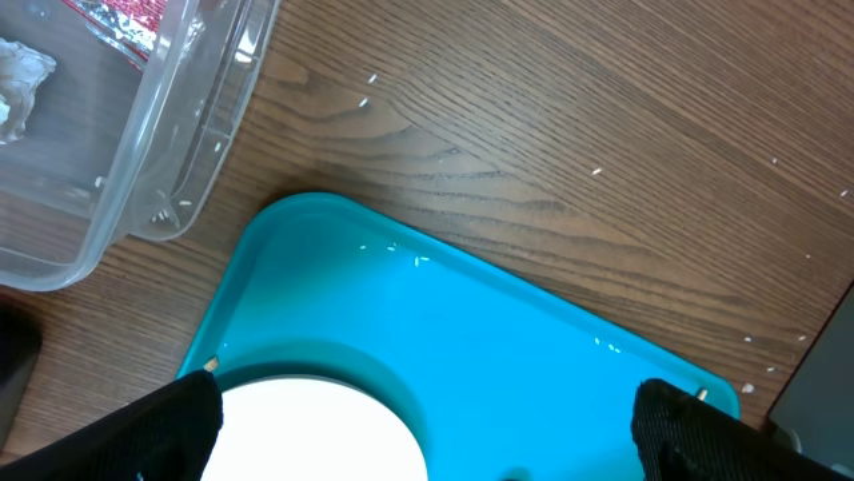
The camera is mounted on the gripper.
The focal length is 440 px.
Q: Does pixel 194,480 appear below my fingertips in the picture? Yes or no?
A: Yes.
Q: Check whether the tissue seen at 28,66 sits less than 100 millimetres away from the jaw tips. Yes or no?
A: No.
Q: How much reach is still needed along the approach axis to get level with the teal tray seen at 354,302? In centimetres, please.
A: 16.9 centimetres in the pointing direction.
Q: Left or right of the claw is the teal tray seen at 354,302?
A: Looks like left.
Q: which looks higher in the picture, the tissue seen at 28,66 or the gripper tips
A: In the picture, the tissue seen at 28,66 appears higher than the gripper tips.
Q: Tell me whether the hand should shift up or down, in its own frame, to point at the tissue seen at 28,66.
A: In the end effector's frame, the vertical direction toward the tissue seen at 28,66 is up.
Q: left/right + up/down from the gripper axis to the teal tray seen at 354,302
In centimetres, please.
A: The gripper should go 4.9 centimetres to the left and 9.0 centimetres down.
